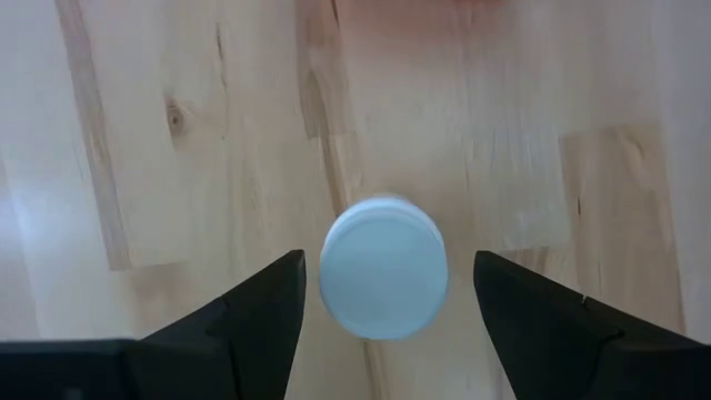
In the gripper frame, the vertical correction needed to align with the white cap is 0.009 meters up.
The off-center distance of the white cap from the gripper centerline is 0.003 meters left.
